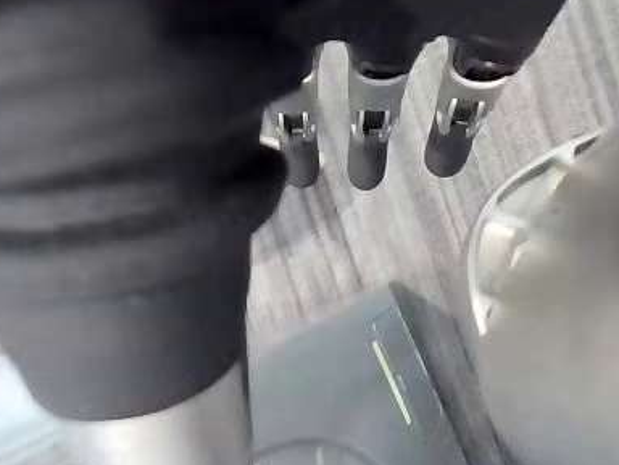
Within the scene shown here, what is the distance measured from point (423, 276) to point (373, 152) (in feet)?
1.560

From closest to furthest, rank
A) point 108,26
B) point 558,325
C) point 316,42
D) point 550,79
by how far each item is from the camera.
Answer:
1. point 108,26
2. point 316,42
3. point 558,325
4. point 550,79

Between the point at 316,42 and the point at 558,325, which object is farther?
the point at 558,325

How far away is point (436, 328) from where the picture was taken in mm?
615

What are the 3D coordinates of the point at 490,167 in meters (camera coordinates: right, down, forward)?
(0.218, -0.078, 0.571)

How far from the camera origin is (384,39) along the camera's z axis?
8.3 centimetres

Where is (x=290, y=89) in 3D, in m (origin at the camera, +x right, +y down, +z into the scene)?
(-0.002, -0.018, 0.062)

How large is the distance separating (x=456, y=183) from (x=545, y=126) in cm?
11.8

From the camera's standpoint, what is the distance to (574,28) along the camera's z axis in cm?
51.6

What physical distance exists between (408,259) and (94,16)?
0.601 metres

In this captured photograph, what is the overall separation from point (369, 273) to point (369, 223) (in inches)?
2.64

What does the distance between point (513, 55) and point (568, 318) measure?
3.11 inches

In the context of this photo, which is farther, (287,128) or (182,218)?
(287,128)

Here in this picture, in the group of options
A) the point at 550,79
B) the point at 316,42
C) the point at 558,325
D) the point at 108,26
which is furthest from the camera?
the point at 550,79

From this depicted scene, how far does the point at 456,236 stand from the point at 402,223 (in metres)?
0.072

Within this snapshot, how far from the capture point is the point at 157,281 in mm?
55

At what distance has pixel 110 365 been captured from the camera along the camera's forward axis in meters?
0.060

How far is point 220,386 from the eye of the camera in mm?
67

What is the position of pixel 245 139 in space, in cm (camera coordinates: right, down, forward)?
(-0.7, -1.1, 5.8)

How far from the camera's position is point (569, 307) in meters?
0.136

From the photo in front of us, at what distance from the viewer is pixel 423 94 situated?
23.45 inches

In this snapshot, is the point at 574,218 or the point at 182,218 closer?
the point at 182,218

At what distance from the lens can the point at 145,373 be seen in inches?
2.40
